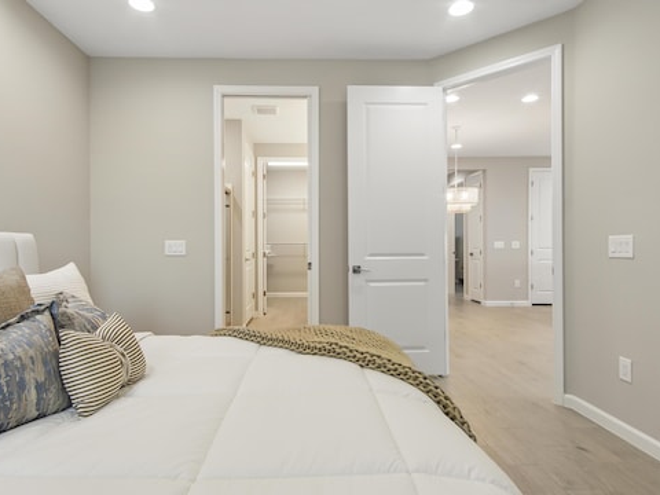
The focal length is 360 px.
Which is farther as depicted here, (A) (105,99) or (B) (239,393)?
(A) (105,99)

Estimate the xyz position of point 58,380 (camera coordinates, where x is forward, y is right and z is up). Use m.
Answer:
(0.96, -0.74, -0.36)

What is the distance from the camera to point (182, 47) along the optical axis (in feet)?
9.21

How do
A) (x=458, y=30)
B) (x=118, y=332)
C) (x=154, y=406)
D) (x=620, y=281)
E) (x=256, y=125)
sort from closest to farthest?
(x=154, y=406)
(x=118, y=332)
(x=620, y=281)
(x=458, y=30)
(x=256, y=125)

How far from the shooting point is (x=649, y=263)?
2.04 m

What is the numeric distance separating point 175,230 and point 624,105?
317 centimetres

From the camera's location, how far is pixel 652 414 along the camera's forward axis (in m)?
2.02

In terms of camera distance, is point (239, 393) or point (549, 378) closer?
point (239, 393)

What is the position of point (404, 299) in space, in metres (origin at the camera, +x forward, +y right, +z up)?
(2.98, 0.60, -0.42)

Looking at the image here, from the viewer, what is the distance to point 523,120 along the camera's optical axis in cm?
491

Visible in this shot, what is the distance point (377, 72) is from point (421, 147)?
0.77 m

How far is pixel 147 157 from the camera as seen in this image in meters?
2.94

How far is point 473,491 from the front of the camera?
0.69 m

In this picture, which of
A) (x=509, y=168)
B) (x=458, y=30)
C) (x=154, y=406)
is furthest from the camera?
(x=509, y=168)

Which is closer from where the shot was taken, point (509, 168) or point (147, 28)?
point (147, 28)

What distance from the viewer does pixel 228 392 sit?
1112mm

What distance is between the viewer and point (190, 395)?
110cm

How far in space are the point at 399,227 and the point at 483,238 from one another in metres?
4.47

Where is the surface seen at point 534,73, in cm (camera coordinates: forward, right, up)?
(367, 198, 170)

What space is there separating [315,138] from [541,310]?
5240mm

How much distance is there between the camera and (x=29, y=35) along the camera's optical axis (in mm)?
2248

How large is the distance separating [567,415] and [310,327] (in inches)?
72.4

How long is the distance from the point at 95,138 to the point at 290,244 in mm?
4934
